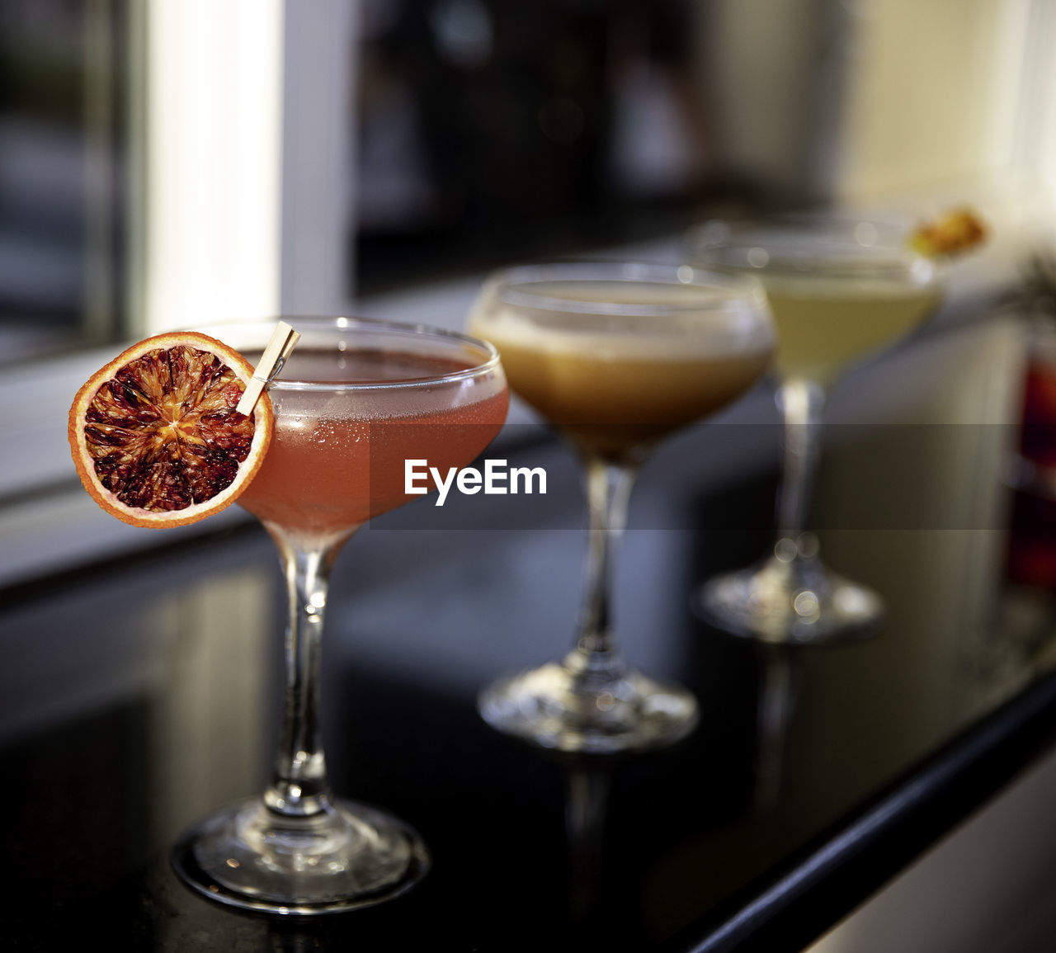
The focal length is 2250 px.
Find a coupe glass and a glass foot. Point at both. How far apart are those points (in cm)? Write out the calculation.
Coupe glass: pixel (312, 521), depth ~ 60.7 cm
Glass foot: pixel (300, 857), depth ~ 62.3 cm
Gap in the image plane ~ 9.4 cm
Depth gap = 62.3 - 60.7 = 1.6 cm
Distance = sqrt(gap in the image plane**2 + depth gap**2) = sqrt(9.4**2 + 1.6**2) = 9.5 cm
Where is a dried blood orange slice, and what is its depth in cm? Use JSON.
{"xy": [168, 431], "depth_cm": 55.7}
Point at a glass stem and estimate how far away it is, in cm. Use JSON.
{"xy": [302, 684], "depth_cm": 62.3}
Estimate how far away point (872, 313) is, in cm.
85.6
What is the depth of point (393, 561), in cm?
90.1
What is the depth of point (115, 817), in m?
0.65
